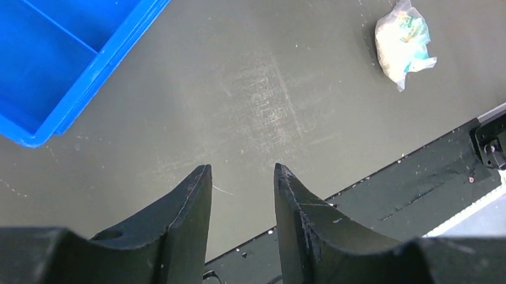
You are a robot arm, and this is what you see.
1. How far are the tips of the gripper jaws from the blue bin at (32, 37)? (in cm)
28.5 cm
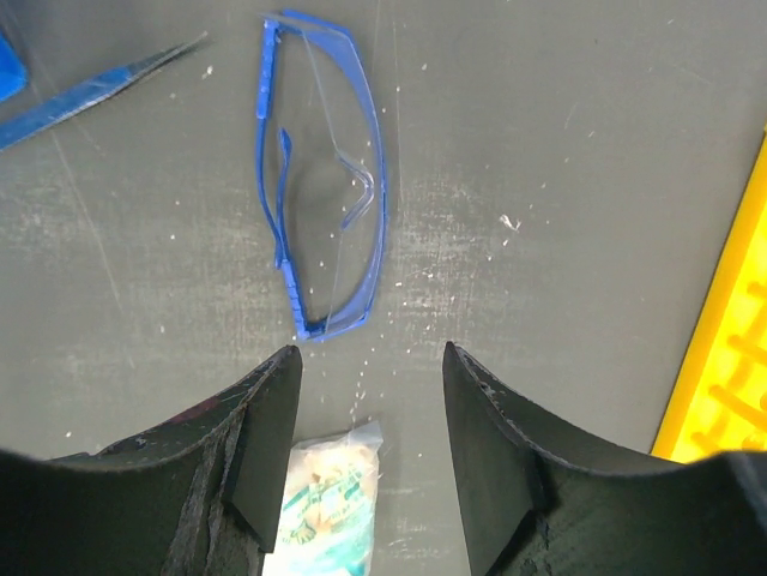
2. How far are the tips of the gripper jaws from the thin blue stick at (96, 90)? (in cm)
17.2 cm
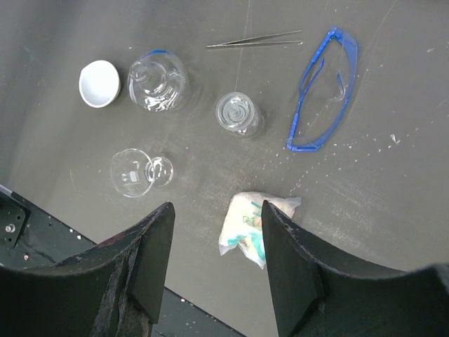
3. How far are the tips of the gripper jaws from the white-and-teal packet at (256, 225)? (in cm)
18.6 cm
